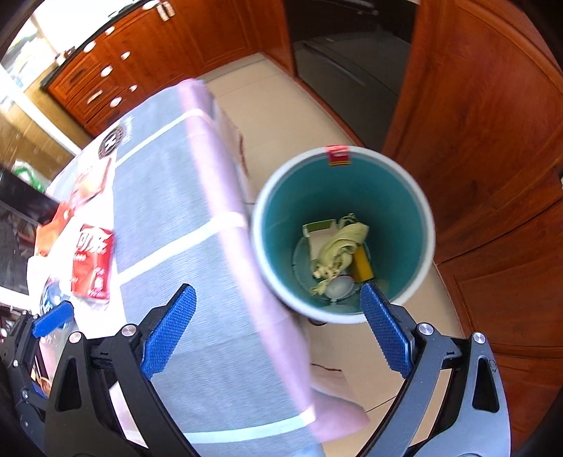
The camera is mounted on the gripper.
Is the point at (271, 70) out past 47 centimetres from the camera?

yes

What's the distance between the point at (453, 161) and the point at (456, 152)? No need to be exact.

3 centimetres

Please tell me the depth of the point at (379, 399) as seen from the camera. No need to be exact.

48 centimetres

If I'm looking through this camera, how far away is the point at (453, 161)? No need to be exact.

32 centimetres

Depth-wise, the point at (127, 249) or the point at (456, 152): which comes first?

the point at (127, 249)

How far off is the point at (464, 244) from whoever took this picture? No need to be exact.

37 centimetres

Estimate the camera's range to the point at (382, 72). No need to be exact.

37 centimetres

